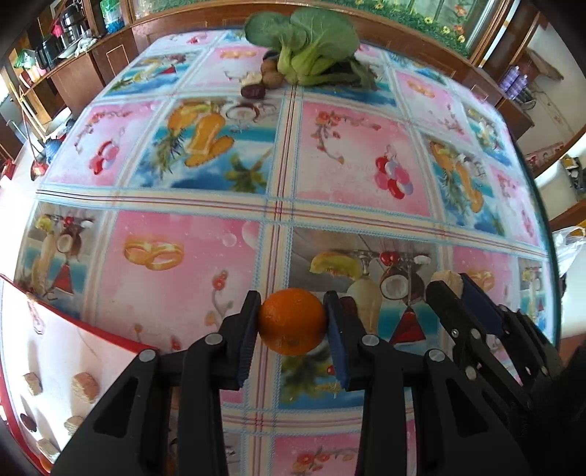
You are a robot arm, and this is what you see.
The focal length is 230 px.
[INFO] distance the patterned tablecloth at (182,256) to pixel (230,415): 4.3 in
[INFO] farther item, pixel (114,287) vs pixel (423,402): Pixel (114,287)
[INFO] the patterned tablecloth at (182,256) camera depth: 5.3 in
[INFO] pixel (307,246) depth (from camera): 5.8 in
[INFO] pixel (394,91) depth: 9.1 in
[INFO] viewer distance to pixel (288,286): 5.4 in
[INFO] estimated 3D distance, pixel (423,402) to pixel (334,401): 3.2 in
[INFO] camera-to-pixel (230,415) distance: 4.1 in
